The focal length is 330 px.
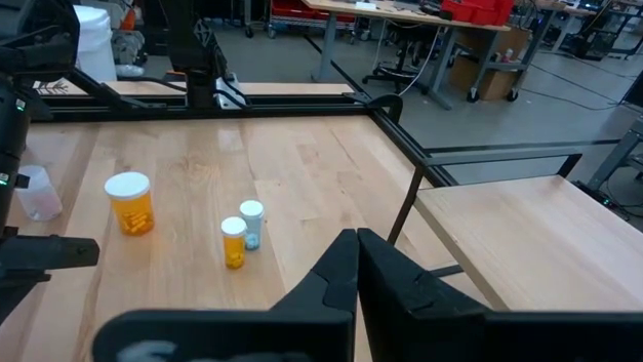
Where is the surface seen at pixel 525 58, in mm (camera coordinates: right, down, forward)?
(2072, -1239, 3353)

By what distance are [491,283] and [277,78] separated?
9.991ft

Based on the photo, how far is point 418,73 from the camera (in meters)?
3.298

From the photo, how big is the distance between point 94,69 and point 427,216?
7.731 ft

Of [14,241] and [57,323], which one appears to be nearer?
[14,241]

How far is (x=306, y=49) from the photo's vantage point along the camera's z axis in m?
3.945

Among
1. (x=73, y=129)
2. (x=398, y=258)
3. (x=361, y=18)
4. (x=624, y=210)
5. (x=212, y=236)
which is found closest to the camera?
(x=398, y=258)

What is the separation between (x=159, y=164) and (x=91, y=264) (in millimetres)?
297

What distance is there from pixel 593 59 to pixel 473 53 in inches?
139.81

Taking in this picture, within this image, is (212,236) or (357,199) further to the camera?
(357,199)

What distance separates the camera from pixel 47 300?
31.9cm

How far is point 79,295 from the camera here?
1.079ft

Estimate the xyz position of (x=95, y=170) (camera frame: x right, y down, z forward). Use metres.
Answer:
(-0.329, -0.015, 0.481)

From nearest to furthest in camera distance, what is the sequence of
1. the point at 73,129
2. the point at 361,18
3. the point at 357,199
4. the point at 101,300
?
1. the point at 101,300
2. the point at 357,199
3. the point at 73,129
4. the point at 361,18

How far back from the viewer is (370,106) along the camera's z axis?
2.494 feet

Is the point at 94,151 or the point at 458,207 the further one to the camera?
the point at 94,151

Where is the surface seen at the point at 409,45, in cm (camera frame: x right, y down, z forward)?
(92.8, -142.4, 350.0)

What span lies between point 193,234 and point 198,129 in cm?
26.6

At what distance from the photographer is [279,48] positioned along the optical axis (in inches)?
150.63

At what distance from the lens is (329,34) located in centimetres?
284.9

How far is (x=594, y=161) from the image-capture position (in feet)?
8.768

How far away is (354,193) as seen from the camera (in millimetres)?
529

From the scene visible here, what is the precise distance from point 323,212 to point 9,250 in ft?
1.109
